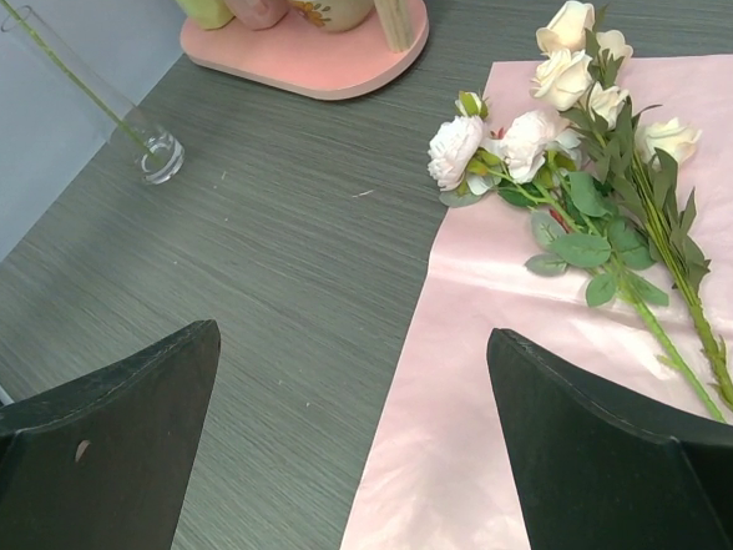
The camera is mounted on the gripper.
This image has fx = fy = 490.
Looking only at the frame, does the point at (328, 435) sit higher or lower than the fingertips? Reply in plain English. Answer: The point at (328, 435) is lower in the frame.
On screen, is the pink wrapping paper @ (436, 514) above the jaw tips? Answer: No.
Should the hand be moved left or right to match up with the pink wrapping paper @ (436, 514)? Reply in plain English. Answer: My answer: right.
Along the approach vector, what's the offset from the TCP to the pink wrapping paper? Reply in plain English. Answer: Looks like 9 mm.
